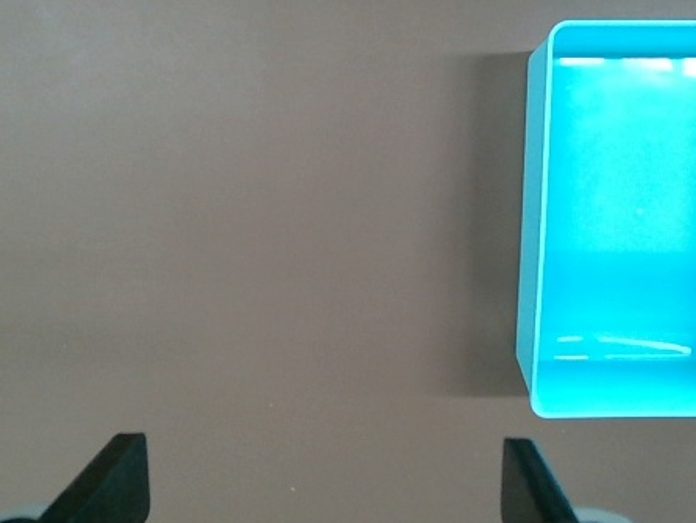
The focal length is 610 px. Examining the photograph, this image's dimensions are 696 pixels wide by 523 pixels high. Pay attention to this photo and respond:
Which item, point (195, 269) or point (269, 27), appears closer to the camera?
point (269, 27)

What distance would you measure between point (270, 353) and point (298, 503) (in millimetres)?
167

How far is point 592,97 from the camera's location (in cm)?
54.3

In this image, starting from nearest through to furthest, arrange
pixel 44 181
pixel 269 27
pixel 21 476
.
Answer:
pixel 269 27 → pixel 44 181 → pixel 21 476

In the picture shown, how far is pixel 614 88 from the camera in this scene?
21.28 inches

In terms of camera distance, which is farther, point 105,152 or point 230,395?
point 230,395

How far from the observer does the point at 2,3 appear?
55.1cm

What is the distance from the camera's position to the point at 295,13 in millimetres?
541

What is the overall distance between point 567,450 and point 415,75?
40.6 cm

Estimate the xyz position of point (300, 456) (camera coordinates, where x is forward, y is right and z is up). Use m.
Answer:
(0.635, -0.049, -0.201)

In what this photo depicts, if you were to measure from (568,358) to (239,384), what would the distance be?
33.1 centimetres

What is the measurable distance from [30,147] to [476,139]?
1.390 feet

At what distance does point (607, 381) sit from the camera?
55.6cm

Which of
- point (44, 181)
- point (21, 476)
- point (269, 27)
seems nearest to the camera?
point (269, 27)

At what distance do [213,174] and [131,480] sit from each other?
1.502ft

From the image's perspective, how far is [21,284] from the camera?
1.996ft

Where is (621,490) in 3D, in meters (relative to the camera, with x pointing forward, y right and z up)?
(0.627, 0.285, -0.239)

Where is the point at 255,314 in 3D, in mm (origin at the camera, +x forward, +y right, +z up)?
(604, -91, -52)

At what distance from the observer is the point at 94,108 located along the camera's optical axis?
22.35 inches

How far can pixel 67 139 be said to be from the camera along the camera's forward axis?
575 millimetres

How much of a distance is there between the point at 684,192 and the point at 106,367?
1.943ft

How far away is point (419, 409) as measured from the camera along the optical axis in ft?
2.027

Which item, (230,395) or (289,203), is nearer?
(289,203)
